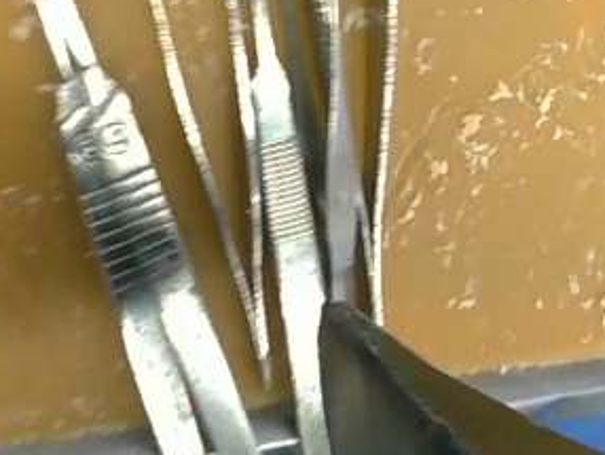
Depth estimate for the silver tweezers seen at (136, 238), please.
approx. 16.5 cm
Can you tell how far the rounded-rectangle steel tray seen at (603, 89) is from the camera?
approx. 20.4 cm
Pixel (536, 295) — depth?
approx. 21.9 cm
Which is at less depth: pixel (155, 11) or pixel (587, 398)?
pixel (155, 11)
